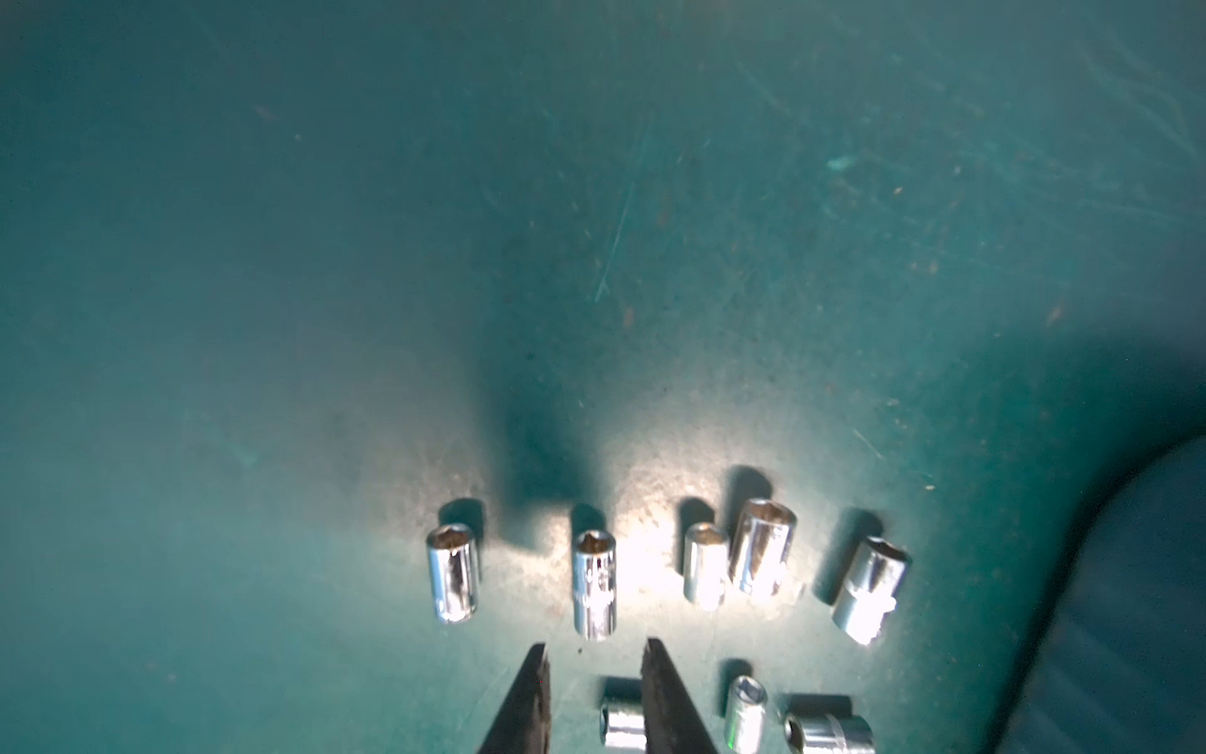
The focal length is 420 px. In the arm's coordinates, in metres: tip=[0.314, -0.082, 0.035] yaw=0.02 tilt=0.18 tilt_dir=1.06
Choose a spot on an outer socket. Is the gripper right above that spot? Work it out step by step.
Outer socket: at (592, 543)
Spot straight below the gripper: (592, 578)
Offset right in the picture ≈ 0.000 m
Offset up in the picture ≈ 0.009 m
Picture right, in the arm's axes = (cos(yaw), sin(yaw)) = (cos(0.02), sin(0.02)) = (1.000, 0.020)
Picture up, in the arm's axes = (-sin(yaw), cos(yaw)) = (-0.020, 1.000)
Move = offset right * picture right + offset up * picture up = 0.000 * (1.000, 0.020) + 0.009 * (-0.020, 1.000) = (0.000, 0.009) m
Goal = tip + move = (0.314, -0.082) + (0.000, 0.009) = (0.314, -0.073) m
Distance to move = sqrt(0.000^2 + 0.009^2) = 0.009 m
Lined up (within 0.02 m)? 0.009 < 0.02, so yes
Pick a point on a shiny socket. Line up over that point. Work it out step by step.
Shiny socket: at (450, 543)
Spot straight below the gripper: (592, 578)
Offset right in the picture ≈ -0.035 m
Offset up in the picture ≈ 0.013 m
Picture right, in the arm's axes = (cos(yaw), sin(yaw)) = (cos(0.02), sin(0.02)) = (1.000, 0.020)
Picture up, in the arm's axes = (-sin(yaw), cos(yaw)) = (-0.020, 1.000)
Move = offset right * picture right + offset up * picture up = -0.035 * (1.000, 0.020) + 0.013 * (-0.020, 1.000) = (-0.035, 0.012) m
Goal = tip + move = (0.314, -0.082) + (-0.035, 0.012) = (0.279, -0.070) m
Distance to move = sqrt((-0.035)^2 + 0.012^2) = 0.037 m
Already lined up (within 0.02 m)? 0.037 >= 0.02, so no
